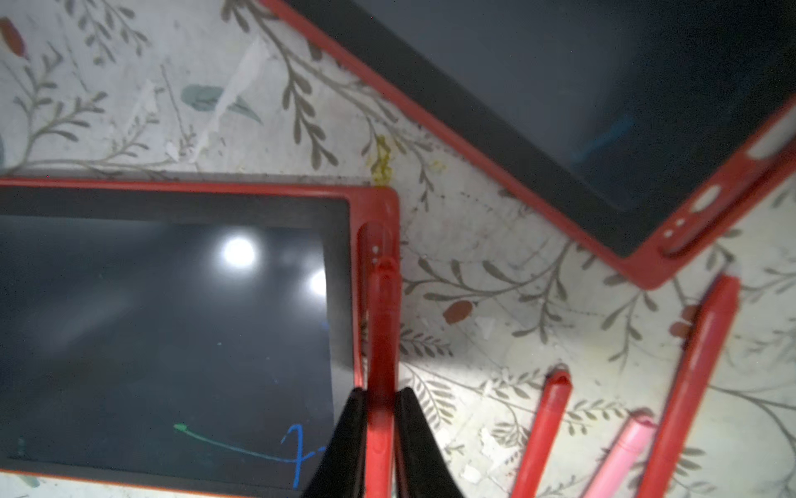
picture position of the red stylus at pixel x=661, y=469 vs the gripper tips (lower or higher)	lower
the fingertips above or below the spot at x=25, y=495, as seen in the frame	above
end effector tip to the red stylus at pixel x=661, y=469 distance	113 mm
